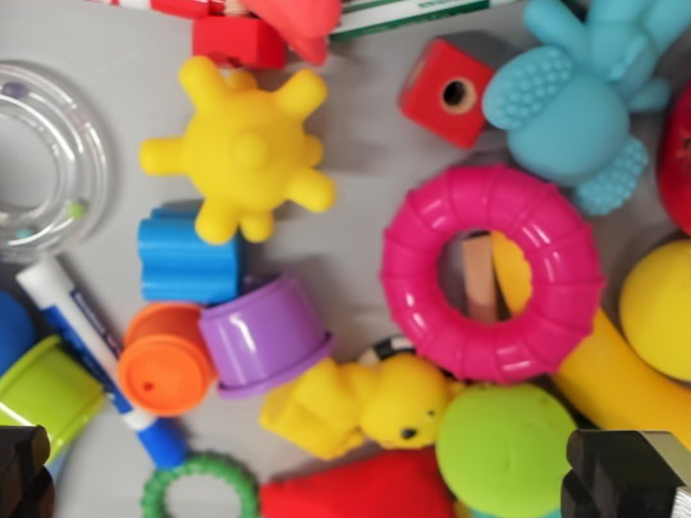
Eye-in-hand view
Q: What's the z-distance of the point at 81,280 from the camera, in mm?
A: 308 mm.
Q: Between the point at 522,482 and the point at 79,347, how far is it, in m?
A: 0.21 m.
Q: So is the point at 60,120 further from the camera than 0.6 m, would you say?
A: No.
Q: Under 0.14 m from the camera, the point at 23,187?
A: No.
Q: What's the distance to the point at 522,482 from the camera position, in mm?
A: 259 mm.
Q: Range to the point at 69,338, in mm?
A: 301 mm.
